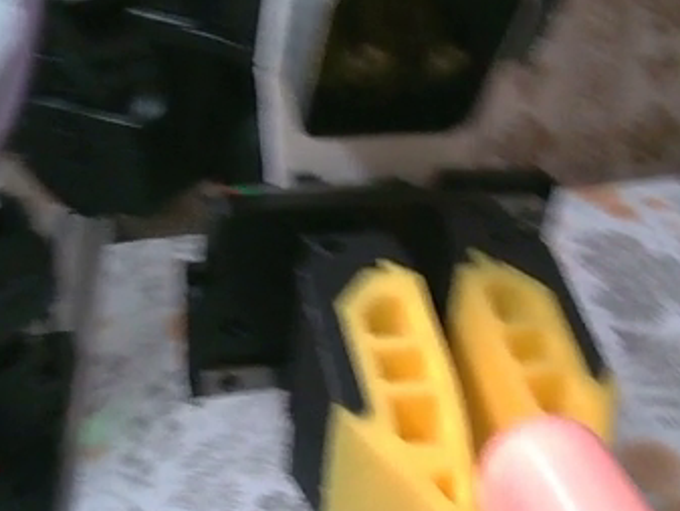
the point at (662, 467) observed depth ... 43 cm
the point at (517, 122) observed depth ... 79 cm
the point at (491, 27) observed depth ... 15 cm
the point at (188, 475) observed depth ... 45 cm
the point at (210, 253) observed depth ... 18 cm
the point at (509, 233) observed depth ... 19 cm
